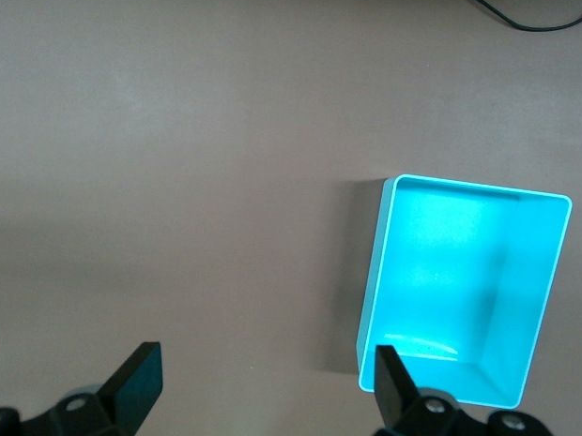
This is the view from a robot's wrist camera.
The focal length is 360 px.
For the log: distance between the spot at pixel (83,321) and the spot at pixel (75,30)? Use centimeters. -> Approximately 47.2 centimeters
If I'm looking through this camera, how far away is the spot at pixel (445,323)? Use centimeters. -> Approximately 61.2 centimeters
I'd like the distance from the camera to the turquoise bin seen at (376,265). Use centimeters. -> Approximately 53.8 centimeters
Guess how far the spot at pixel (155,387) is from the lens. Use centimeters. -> Approximately 14.5 centimeters
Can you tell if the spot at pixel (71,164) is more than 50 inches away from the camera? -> No
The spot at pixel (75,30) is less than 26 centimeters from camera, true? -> No
